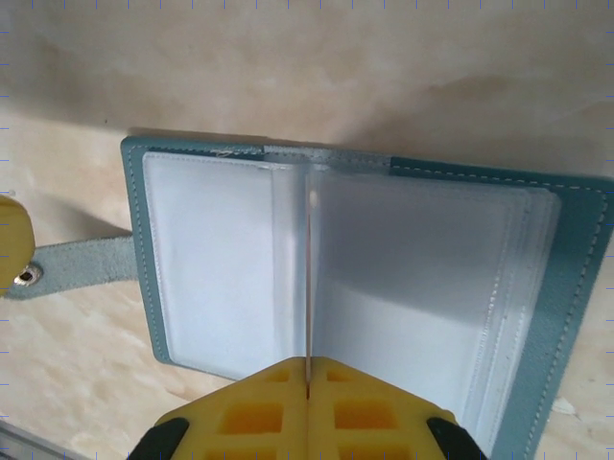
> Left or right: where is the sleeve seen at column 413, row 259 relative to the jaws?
Right.
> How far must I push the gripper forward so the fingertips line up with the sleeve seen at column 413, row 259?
3.8 centimeters.
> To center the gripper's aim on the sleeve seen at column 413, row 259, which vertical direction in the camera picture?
Up.
